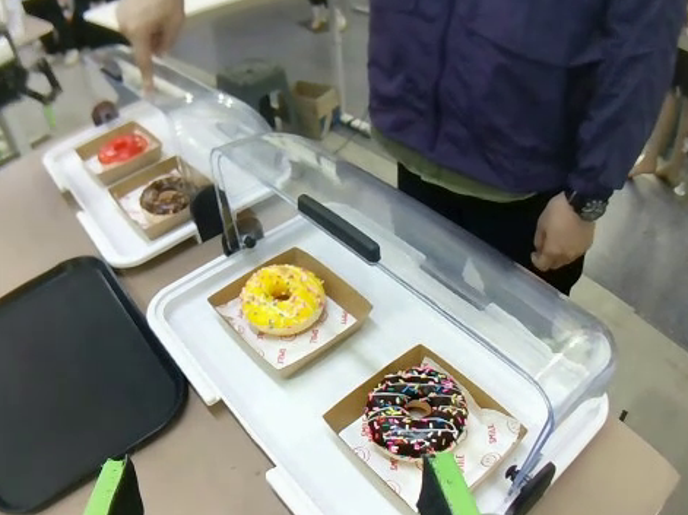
Suppose a caption reads 'the yellow donut seen at x=285, y=296 appears on the right side of the sprinkled donut seen at x=418, y=407'. Is the caption correct?
Answer: No
In pixel coordinates with the origin at the top-left and y increasing downward, which has the larger y value: the yellow donut seen at x=285, y=296 or the sprinkled donut seen at x=418, y=407?
Answer: The sprinkled donut
If the robot grabbed the sprinkled donut seen at x=418, y=407 when it meant to grab the yellow donut seen at x=285, y=296, did it err to the left or right?
Answer: Right
